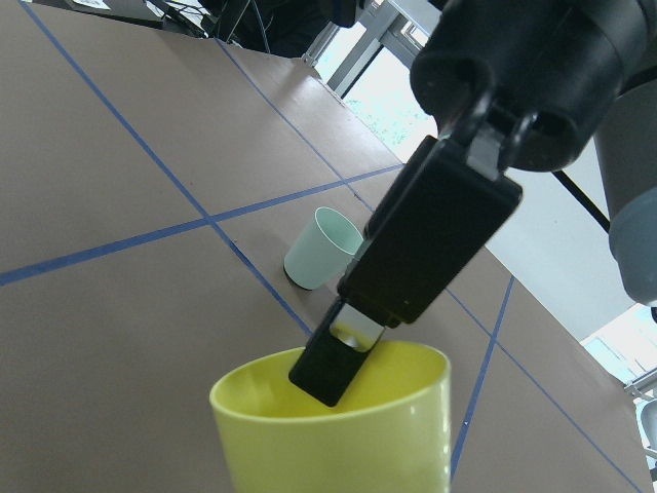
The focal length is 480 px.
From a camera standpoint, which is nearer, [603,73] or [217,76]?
[603,73]

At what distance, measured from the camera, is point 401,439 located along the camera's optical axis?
144mm

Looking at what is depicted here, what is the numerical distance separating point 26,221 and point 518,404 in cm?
71.6

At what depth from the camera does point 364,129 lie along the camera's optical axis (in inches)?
48.56

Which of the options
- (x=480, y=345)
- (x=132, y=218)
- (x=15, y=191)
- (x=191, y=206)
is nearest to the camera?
(x=15, y=191)

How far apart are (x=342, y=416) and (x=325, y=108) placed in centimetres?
107.6

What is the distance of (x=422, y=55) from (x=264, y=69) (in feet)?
3.110

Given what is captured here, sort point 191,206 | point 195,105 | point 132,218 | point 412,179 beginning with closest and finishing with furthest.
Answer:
point 412,179 < point 132,218 < point 191,206 < point 195,105

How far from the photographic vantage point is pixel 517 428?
70.2 cm

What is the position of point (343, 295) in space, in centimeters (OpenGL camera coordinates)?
(0.6, -1.8, -17.8)

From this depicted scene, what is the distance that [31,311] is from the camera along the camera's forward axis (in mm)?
352

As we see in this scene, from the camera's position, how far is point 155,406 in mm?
365

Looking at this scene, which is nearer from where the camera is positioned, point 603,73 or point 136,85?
point 603,73

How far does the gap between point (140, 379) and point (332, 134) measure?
0.782 m

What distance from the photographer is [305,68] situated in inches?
49.74

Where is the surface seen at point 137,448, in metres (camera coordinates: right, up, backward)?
(-0.135, -0.141, -0.335)

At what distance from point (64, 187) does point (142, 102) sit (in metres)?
0.235

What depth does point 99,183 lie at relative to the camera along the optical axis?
1.600 feet

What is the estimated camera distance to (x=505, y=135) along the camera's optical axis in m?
0.158

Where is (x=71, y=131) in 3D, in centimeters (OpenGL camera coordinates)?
(-27.7, 12.5, -51.3)

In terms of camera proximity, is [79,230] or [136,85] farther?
[136,85]

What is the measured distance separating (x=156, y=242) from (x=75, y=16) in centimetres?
42.4

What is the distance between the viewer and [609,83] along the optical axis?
0.530ft
